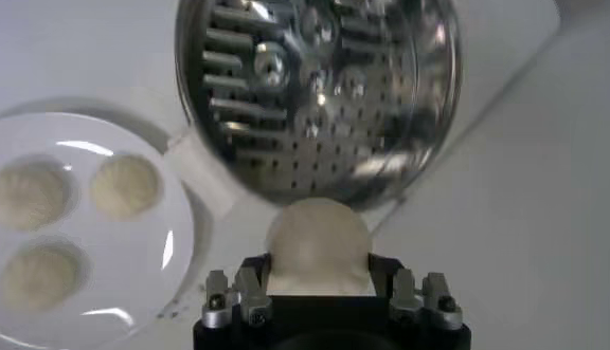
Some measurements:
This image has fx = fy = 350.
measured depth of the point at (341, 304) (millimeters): 158
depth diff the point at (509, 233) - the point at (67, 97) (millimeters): 261
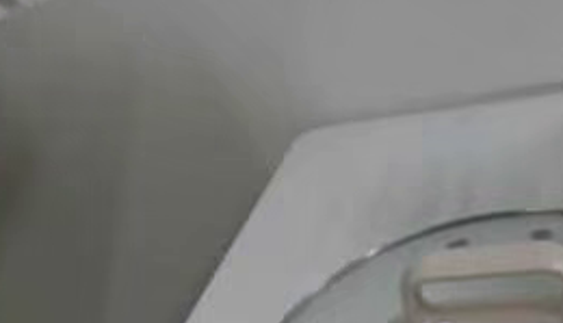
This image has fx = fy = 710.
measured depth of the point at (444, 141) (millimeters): 601
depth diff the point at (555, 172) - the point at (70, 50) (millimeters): -254
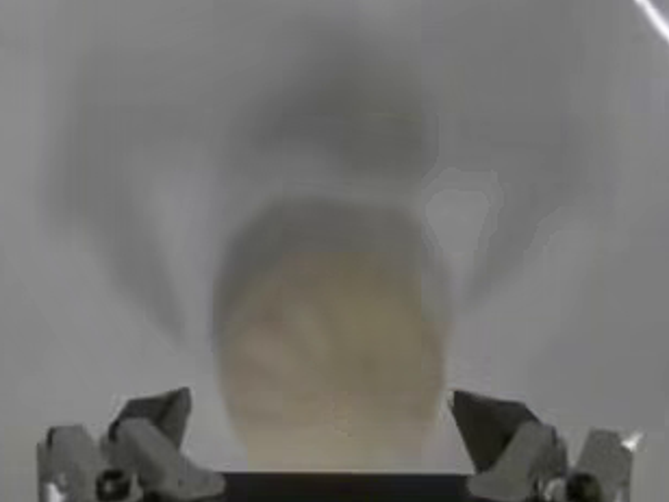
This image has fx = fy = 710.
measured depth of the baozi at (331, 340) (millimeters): 254
